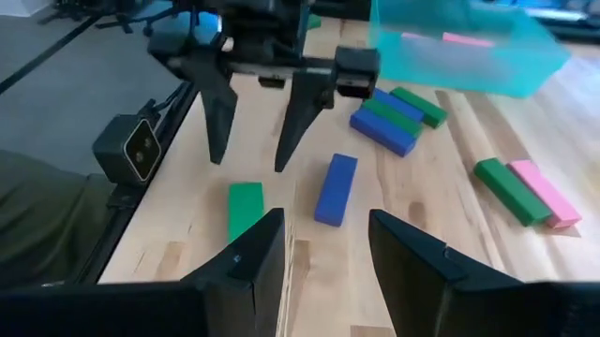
Panning a tight window horizontally from the green block located at (521, 201) toward the blue-purple block located at (405, 109): is that a pan to the right or left? Answer in JSON.
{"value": "left"}
Viewed upside down, would the blue block located at (330, 211) look lower in the photo than the blue-purple block located at (405, 109)? Answer in JSON.
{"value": "no"}
Would a hand coming straight in from the left edge of the frame pass the green block located at (521, 201)'s horizontal position before reaching the blue-purple block located at (405, 109)'s? Answer in JSON.
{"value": "no"}
